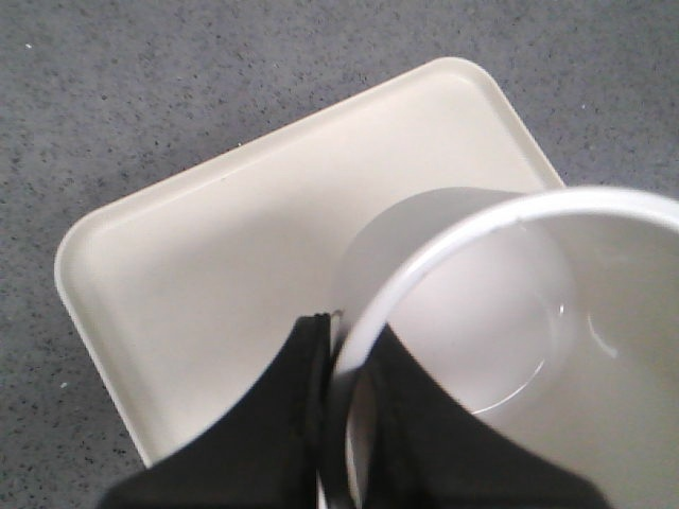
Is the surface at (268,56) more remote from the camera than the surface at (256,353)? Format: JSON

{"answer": true}

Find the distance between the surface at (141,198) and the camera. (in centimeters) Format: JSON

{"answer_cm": 29.8}

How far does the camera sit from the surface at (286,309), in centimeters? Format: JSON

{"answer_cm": 30.8}

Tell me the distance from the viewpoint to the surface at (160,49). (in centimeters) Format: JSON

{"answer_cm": 33.8}

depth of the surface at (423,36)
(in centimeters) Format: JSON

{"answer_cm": 38.7}

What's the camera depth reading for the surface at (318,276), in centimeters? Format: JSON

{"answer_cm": 31.7}

